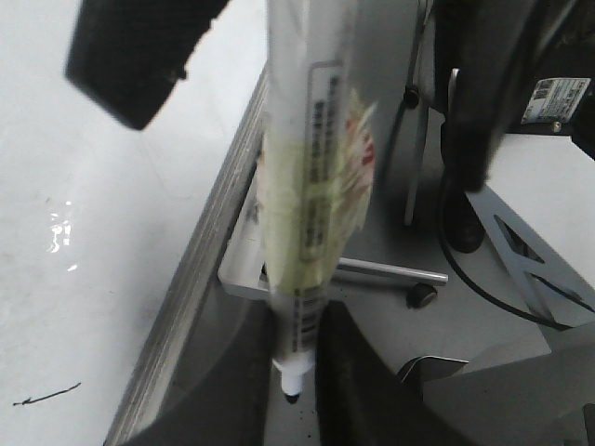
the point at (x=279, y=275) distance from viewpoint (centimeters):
9.6
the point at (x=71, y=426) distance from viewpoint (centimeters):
19.2
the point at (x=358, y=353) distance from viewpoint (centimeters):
8.7
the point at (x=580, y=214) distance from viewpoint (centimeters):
39.2
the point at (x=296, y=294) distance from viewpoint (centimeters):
9.7
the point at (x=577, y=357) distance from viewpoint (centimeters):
45.7
